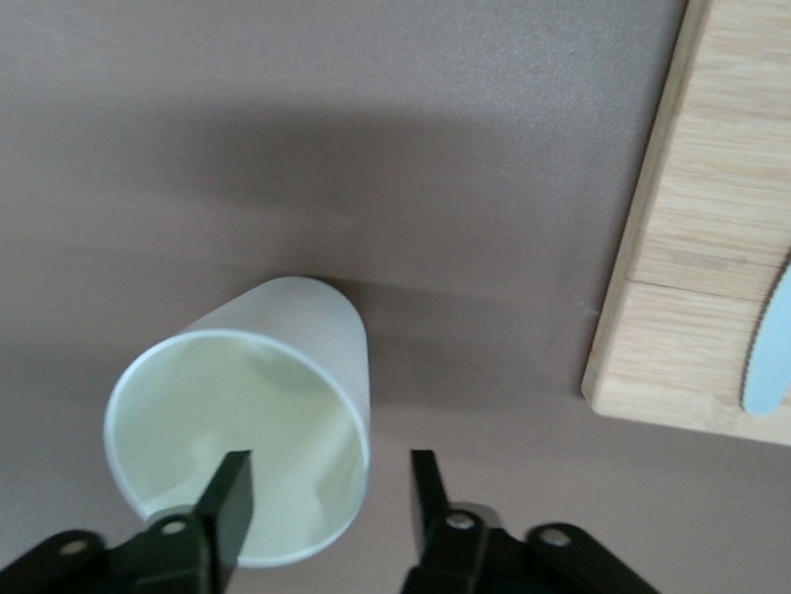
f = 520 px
Do we move right or left to line up with the cup @ <263, 376>? Tell me briefly.
Pretty sure it's left.

Do we move right or left to line up with the wooden cutting board @ <705, 246>? Tell me briefly.
Pretty sure it's right.

Determine if the end effector, advanced 120 millimetres along its pointing direction, would still be short of the cup @ <263, 376>.
no

What's the forward offset of the wooden cutting board @ <705, 246> from the fingertips along the tool axis? A rough figure will do. Tell me briefly.
It's 17 millimetres.

